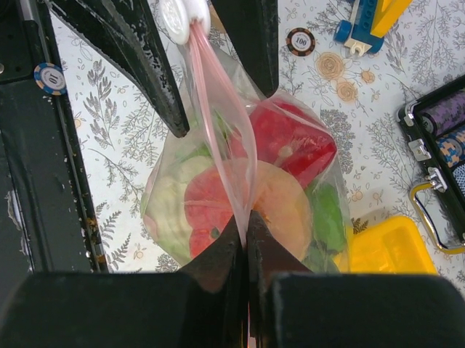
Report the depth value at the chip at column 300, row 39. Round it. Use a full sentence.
In this image, the depth of the chip at column 300, row 39 is roughly 42 centimeters.
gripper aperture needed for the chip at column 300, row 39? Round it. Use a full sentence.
The true width of the chip at column 300, row 39 is 4 centimeters.
